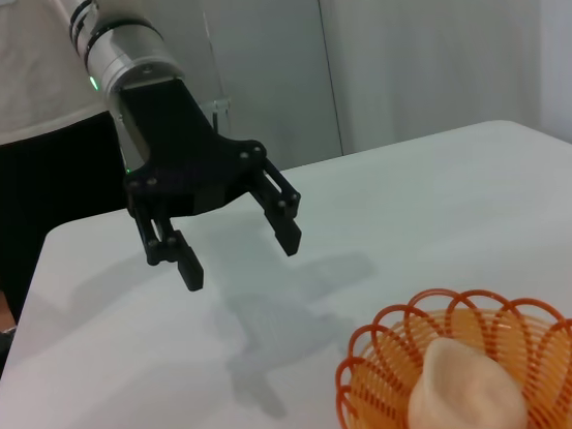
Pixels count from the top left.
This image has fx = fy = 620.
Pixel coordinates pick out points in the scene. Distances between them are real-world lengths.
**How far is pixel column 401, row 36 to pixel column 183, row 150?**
109.8 cm

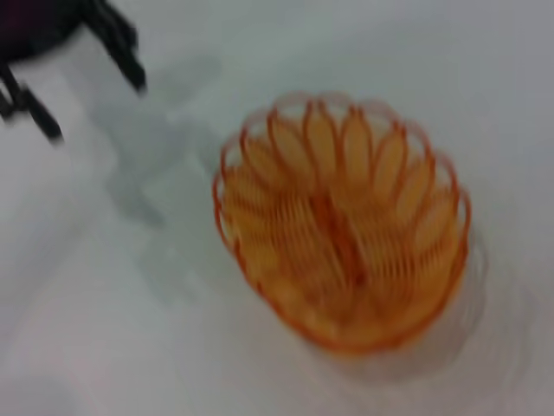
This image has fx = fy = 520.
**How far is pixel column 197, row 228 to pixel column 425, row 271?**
16.7 cm

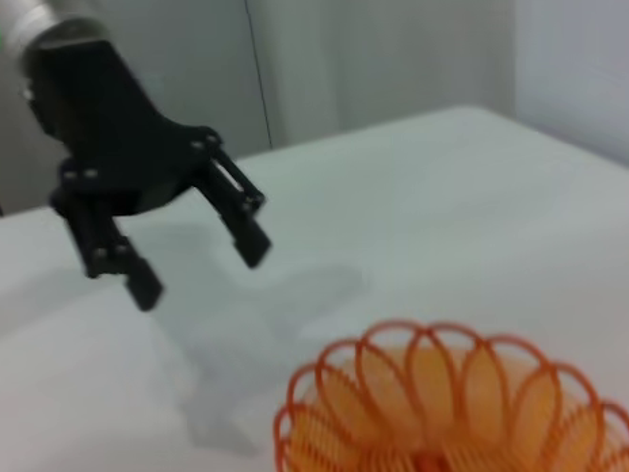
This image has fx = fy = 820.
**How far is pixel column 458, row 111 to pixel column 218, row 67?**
125.9 cm

